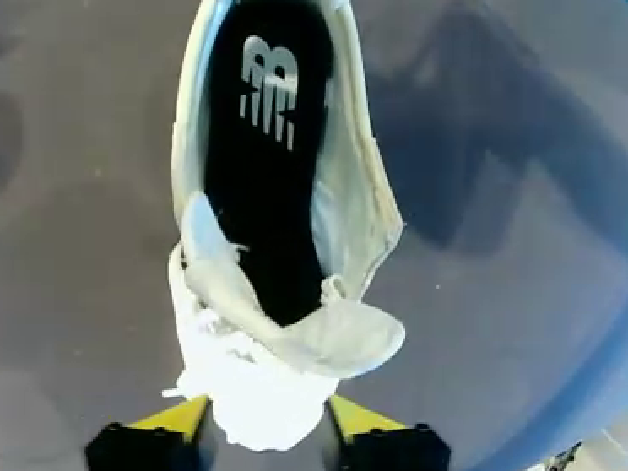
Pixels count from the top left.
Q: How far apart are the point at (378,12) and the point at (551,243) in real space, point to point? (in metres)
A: About 0.239 m
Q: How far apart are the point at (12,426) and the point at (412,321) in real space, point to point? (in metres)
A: About 0.402 m
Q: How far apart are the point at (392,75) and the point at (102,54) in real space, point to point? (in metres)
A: About 0.193 m
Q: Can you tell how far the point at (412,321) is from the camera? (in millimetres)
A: About 262 mm
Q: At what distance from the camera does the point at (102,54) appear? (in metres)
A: About 0.183 m
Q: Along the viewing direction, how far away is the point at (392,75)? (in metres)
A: About 0.220 m
